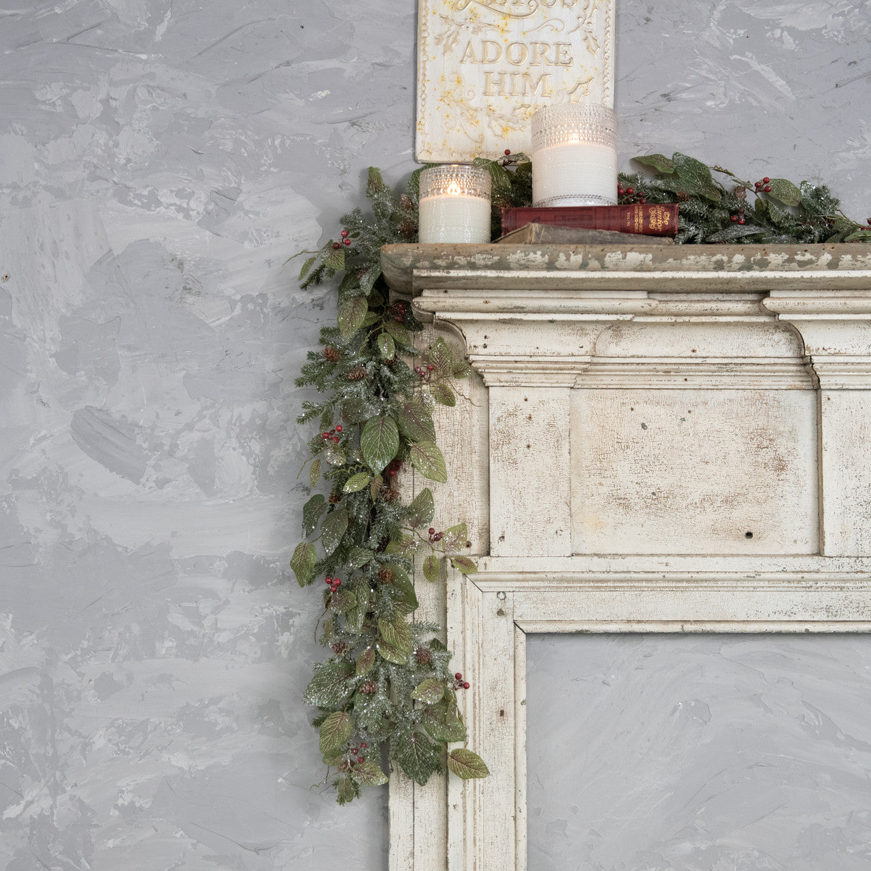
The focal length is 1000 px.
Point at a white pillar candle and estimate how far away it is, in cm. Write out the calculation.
Location: (574, 155)
Endpoints: (573, 205), (576, 103)
Span in pixels = √((576 - 573)² + (205 - 103)²) = 102 px
Real span ≈ 12.1 cm
Distance = focal length · real span / span in pixels = 1000 · 12.1 / 102 = 118.6 cm
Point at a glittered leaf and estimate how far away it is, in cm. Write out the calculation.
Location: (379, 441)
Endpoints: (375, 471), (383, 417)
Span in pixels = √((383 - 375)² + (471 - 417)²) = 55 px
Real span ≈ 6.4 cm
Distance = focal length · real span / span in pixels = 1000 · 6.4 / 55 = 116.4 cm
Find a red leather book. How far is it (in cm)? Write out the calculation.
Location: (597, 218)
Endpoints: (501, 215), (676, 218)
Span in pixels = √((676 - 501)² + (218 - 215)²) = 175 px
Real span ≈ 20.4 cm
Distance = focal length · real span / span in pixels = 1000 · 20.4 / 175 = 116.6 cm
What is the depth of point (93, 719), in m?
1.286
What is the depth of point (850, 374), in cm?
126.0
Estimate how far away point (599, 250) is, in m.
1.142
